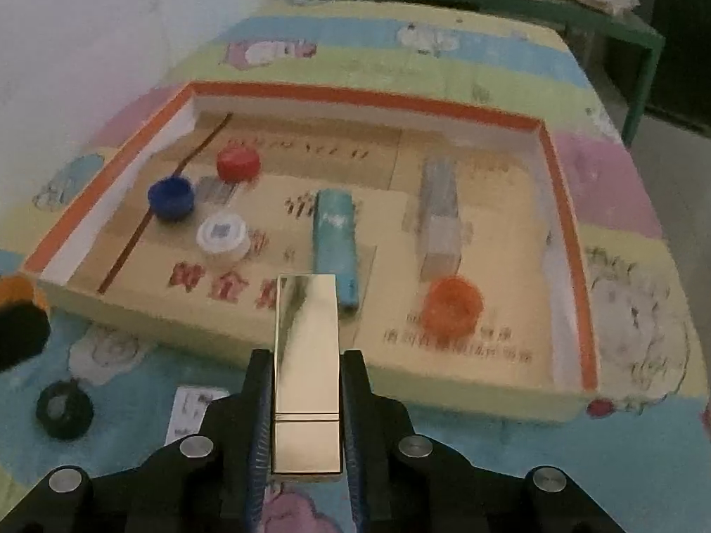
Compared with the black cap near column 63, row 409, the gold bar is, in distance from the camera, closer.
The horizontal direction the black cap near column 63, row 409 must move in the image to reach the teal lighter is right.
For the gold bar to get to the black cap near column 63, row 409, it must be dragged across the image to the left.
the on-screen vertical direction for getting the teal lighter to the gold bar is down
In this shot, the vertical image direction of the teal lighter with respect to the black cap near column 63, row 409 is up.
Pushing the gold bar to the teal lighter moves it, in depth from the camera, farther
